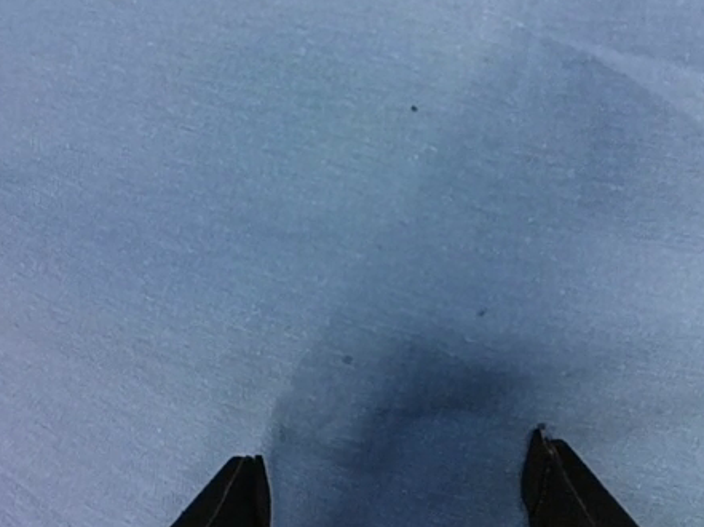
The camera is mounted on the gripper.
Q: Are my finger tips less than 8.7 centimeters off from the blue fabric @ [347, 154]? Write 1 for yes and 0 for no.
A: 1
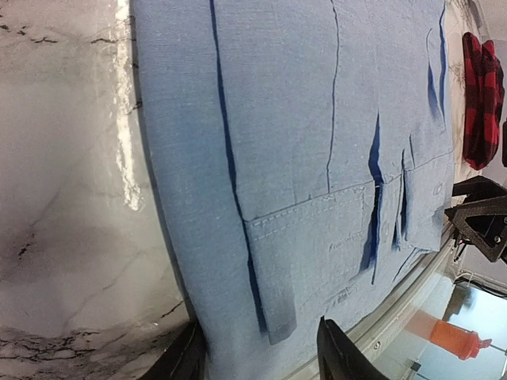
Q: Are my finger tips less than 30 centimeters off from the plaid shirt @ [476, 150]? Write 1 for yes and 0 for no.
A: 0
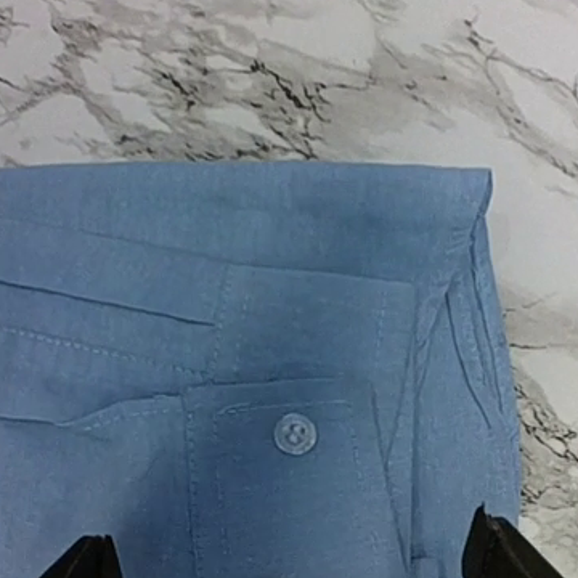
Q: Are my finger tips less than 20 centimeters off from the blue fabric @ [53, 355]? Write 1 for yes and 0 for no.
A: 1
